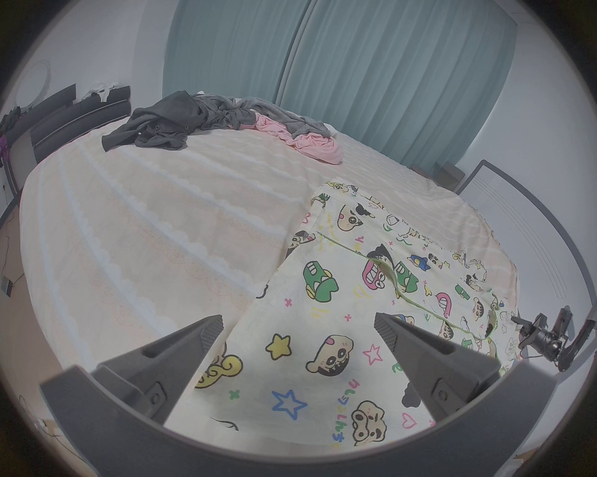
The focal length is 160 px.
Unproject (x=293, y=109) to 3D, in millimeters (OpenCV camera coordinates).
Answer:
(-39, -1122, 1163)

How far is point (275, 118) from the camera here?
45.9 centimetres

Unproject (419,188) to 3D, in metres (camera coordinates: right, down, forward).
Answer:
(0.618, -0.253, 0.677)

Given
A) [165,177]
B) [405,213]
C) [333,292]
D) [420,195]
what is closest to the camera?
[333,292]

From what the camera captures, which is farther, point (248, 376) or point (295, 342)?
point (295, 342)

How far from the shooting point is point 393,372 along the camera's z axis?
0.123 meters

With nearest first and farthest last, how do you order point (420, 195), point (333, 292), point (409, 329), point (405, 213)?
point (409, 329)
point (333, 292)
point (405, 213)
point (420, 195)

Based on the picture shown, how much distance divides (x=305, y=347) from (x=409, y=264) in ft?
0.690

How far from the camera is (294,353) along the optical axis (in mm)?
114

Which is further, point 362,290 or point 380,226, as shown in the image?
point 380,226

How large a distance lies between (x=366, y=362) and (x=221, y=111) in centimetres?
64.3

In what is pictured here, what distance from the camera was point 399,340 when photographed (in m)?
0.062

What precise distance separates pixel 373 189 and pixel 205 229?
0.425 m

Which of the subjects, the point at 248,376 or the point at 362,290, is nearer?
the point at 248,376

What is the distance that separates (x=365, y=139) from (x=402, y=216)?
47.43 inches

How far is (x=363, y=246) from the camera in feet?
0.692

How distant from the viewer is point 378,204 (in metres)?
0.330

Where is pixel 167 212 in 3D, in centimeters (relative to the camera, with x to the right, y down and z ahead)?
(-16.6, -3.4, 17.1)

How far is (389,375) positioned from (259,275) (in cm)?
17.3

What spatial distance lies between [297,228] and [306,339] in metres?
0.140

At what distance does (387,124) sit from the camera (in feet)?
3.476

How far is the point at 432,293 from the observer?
0.208 m

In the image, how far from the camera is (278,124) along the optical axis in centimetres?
46.7
